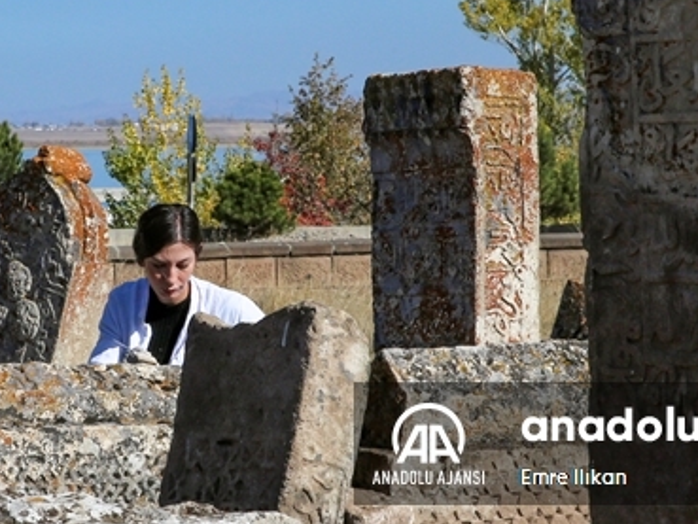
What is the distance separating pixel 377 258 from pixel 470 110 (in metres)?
1.19

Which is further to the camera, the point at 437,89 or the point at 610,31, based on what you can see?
the point at 437,89

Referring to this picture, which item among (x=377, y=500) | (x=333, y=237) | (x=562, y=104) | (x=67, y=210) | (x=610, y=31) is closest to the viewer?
(x=610, y=31)

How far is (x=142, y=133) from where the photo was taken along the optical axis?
40776 mm

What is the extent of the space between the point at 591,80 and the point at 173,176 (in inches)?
1339

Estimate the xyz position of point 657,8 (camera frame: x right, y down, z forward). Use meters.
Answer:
(0.99, -0.82, 6.42)

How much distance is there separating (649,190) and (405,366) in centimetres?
224

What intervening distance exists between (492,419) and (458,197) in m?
3.89

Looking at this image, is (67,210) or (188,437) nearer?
(188,437)

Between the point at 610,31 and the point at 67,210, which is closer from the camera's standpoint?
the point at 610,31

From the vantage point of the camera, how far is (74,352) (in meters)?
12.1

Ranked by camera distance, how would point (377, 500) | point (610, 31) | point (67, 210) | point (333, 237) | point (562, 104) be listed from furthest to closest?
point (562, 104) > point (333, 237) > point (67, 210) > point (377, 500) > point (610, 31)

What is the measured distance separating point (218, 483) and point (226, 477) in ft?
0.15

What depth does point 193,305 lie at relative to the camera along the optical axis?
30.3 ft

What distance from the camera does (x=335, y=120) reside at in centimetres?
4222

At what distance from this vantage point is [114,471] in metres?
9.65

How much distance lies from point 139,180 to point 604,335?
33.2m

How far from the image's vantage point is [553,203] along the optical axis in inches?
1451

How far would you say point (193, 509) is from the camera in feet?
20.7

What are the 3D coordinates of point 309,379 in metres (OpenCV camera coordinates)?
(-0.14, 0.40, 6.66)

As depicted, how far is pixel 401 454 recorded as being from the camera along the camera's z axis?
830cm

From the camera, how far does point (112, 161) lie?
133ft

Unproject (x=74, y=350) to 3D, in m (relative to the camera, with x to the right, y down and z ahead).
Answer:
(-1.70, 0.55, 12.10)
